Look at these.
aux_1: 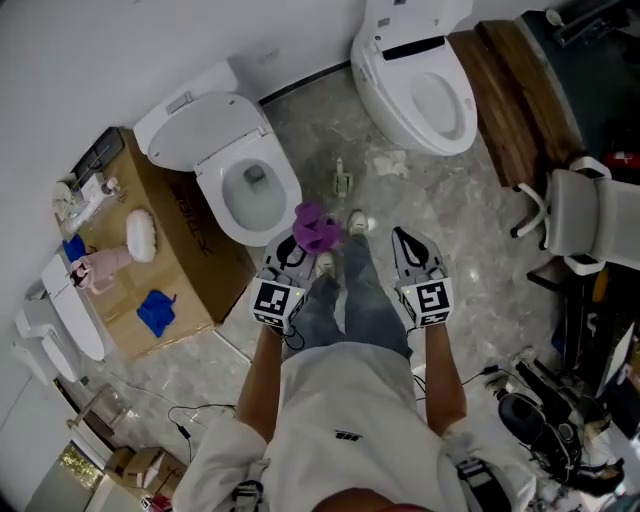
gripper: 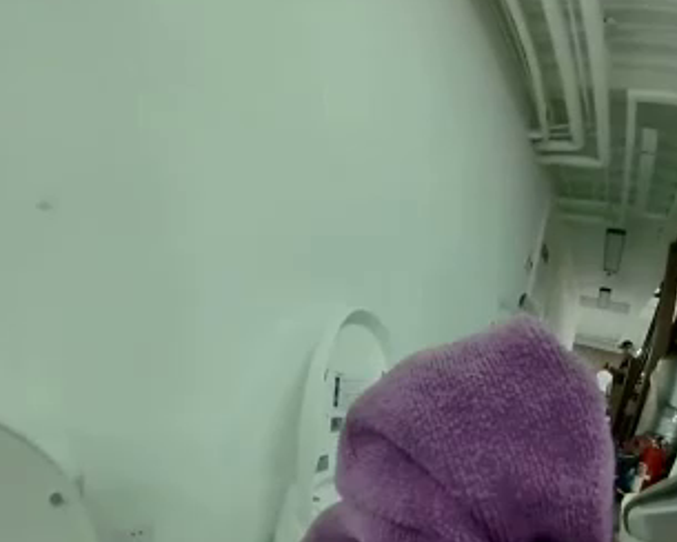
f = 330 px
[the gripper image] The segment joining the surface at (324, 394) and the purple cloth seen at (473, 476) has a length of 0.770 meters.
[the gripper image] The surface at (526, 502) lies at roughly 0.060 meters from the camera.
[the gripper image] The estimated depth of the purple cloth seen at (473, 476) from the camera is 0.067 meters.
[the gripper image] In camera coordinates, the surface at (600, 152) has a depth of 1.843 meters.
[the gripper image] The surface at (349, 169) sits 0.952 meters from the camera.
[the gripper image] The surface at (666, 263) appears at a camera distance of 2.457 meters.
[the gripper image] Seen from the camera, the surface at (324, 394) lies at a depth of 0.793 meters.
